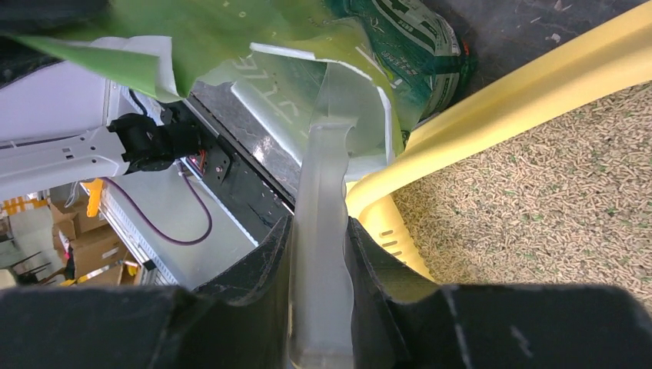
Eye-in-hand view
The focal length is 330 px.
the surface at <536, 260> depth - 33.1 cm
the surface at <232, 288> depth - 7.3 cm
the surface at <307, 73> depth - 18.8 cm
